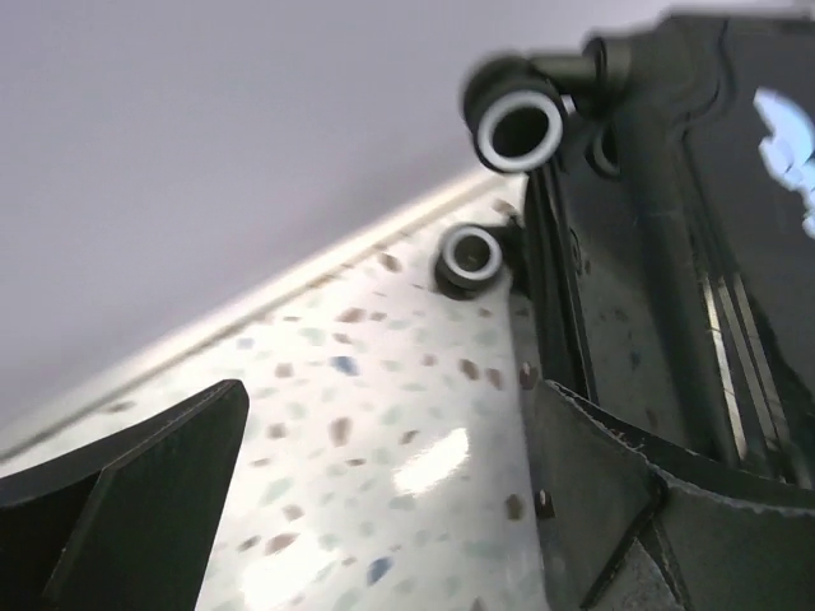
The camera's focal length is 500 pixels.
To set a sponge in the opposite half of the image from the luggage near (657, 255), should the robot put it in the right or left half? left
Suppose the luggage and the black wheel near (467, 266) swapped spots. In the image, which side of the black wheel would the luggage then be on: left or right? left
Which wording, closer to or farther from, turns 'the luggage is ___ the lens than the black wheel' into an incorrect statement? farther from
